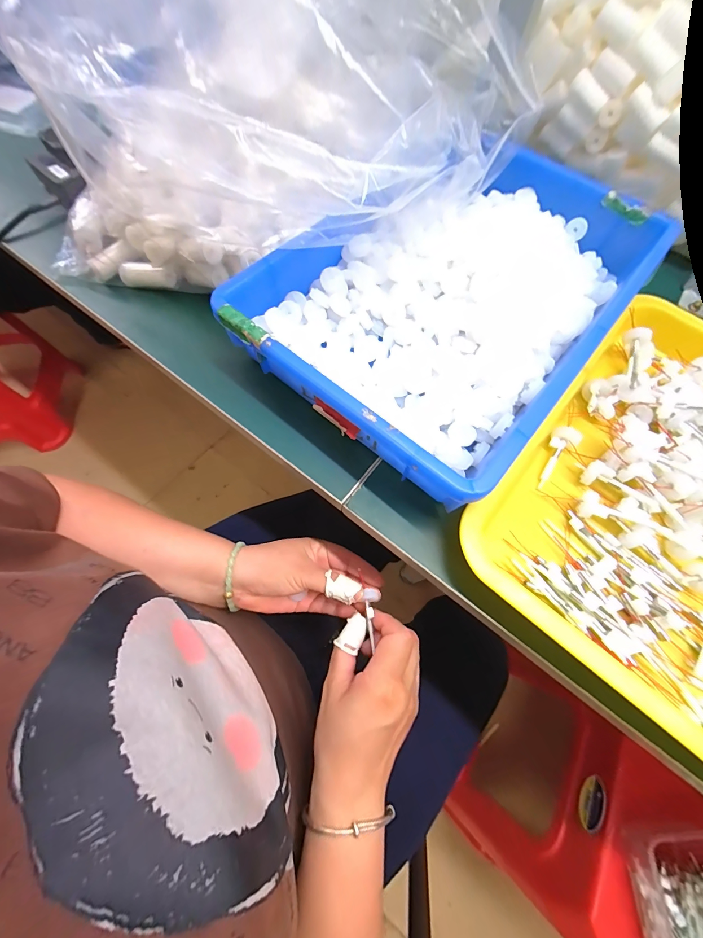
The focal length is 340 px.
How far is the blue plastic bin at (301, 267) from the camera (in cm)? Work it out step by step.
Edges: (558, 163), (354, 437)
Real span ≈ 31.1 cm
Span in the image = √((558 − 354)² + (437 − 163)²) = 342 px
Distance from the camera = focal length × real span ÷ span in the image = 340 × 31.1 ÷ 342 = 30.9 cm
